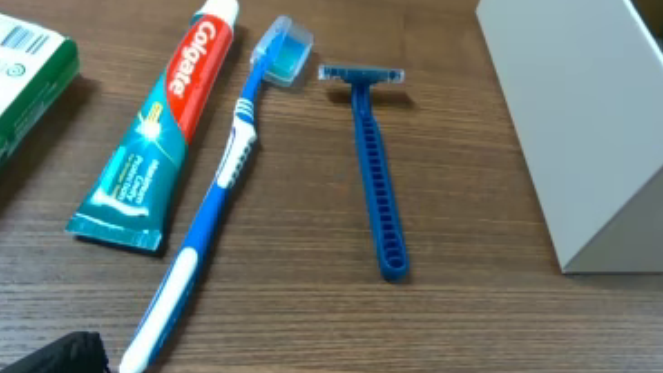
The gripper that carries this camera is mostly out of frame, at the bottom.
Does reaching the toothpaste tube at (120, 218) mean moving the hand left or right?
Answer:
Left.
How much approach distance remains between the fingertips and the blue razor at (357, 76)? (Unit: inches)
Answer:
About 8.2 inches.
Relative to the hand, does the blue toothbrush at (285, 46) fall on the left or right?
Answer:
Left.
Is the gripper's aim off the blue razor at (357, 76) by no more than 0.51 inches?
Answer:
Nope.
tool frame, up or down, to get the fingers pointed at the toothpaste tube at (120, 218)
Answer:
Down.
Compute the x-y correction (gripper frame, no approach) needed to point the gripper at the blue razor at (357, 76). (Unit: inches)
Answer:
Left: 0.7 inches, then down: 0.9 inches.
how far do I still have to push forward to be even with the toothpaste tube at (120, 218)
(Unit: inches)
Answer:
About 4.6 inches.
